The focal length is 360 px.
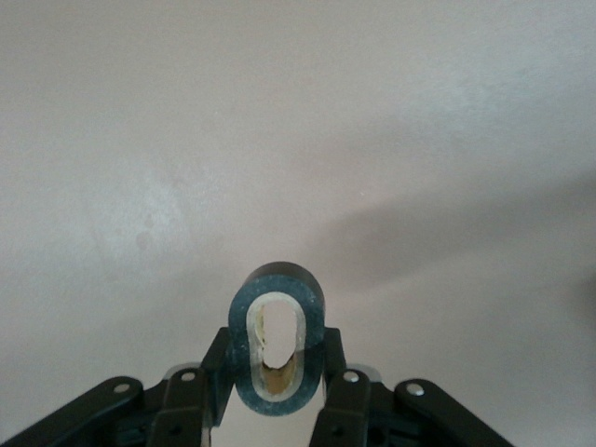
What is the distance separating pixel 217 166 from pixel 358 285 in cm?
14.2

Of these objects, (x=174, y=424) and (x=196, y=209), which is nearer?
(x=174, y=424)

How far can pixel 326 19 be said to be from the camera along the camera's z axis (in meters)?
0.255

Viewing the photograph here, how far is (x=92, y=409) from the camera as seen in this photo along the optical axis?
0.099 m

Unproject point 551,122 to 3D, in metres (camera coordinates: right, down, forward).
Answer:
(0.185, -0.077, 0.263)

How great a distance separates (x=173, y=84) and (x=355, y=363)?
10.10 inches

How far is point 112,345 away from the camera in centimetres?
29.1

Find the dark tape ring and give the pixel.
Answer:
(277,340)

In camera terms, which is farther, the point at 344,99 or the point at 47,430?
the point at 344,99

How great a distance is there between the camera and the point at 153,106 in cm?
26.4

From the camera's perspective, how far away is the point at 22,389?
0.977ft

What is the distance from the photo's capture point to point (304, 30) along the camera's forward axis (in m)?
0.256

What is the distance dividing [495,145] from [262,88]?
0.177 metres

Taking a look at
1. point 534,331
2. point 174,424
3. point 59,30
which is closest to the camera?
point 174,424

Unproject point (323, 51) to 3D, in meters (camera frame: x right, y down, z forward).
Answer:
(0.016, -0.126, 0.258)

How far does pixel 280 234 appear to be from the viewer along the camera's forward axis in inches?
10.90

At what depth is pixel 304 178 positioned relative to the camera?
0.271m
